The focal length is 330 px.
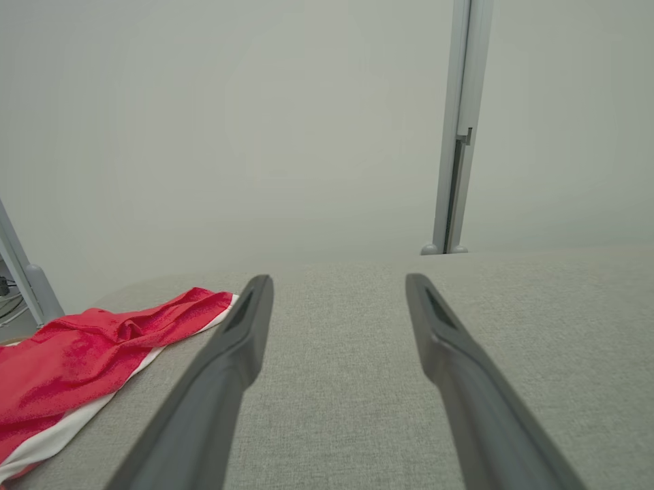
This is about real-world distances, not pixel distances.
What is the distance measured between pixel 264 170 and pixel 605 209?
788 mm

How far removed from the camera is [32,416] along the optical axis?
0.222m

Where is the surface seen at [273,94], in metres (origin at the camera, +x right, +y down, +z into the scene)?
(-0.103, -0.293, 0.666)

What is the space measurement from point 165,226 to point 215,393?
2.631 ft

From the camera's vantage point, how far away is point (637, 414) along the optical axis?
0.671ft

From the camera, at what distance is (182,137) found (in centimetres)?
70.2

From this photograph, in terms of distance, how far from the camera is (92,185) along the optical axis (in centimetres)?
74.4

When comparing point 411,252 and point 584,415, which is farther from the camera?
point 411,252

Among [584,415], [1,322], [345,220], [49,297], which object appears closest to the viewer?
[584,415]

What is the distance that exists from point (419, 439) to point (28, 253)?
996mm

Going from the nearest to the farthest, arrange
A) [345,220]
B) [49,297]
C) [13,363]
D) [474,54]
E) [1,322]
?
[13,363] < [474,54] < [345,220] < [49,297] < [1,322]

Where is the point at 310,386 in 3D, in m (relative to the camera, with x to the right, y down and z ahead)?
(-0.013, 0.112, 0.257)

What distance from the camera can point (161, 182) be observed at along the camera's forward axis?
741mm

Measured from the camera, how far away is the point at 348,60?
638 mm

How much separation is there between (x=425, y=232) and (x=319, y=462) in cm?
65.2

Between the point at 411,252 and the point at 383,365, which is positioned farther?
the point at 411,252

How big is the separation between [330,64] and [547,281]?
0.533 metres

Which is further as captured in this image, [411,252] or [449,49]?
[411,252]

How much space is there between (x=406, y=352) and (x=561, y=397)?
0.388ft

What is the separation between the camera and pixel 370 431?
0.714ft

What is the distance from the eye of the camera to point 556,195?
72.2 cm

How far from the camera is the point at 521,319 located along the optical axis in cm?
30.5

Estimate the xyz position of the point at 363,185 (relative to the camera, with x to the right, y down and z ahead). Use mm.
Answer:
(81, -130, 738)
